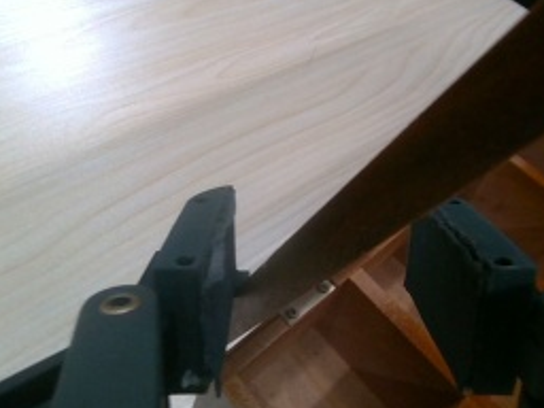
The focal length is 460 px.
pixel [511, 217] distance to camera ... 24.9 centimetres
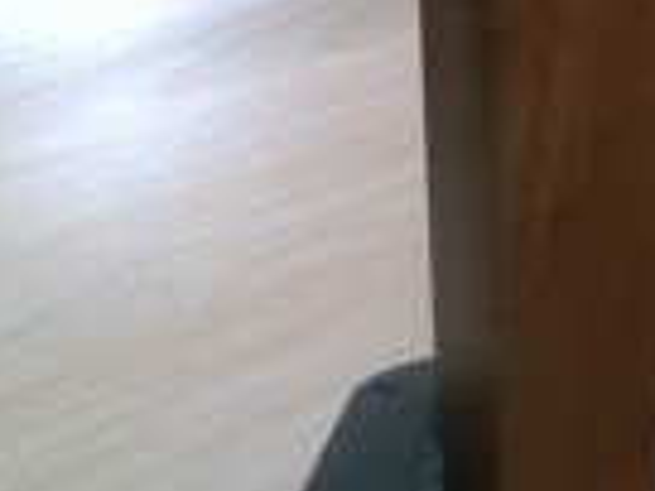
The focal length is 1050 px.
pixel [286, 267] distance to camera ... 25.5 centimetres
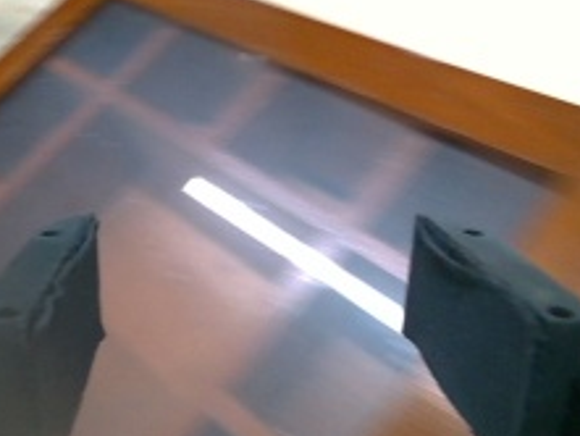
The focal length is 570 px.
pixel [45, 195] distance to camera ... 28.8 centimetres
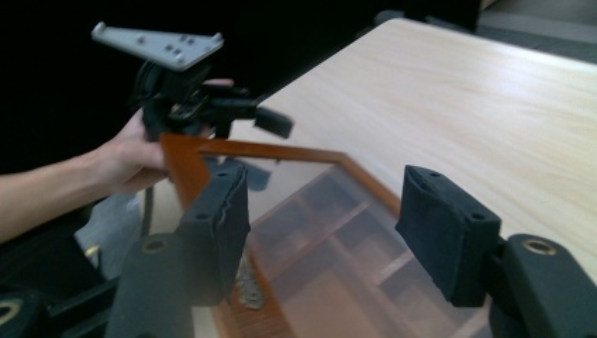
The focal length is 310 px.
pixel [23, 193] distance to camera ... 32.3 centimetres
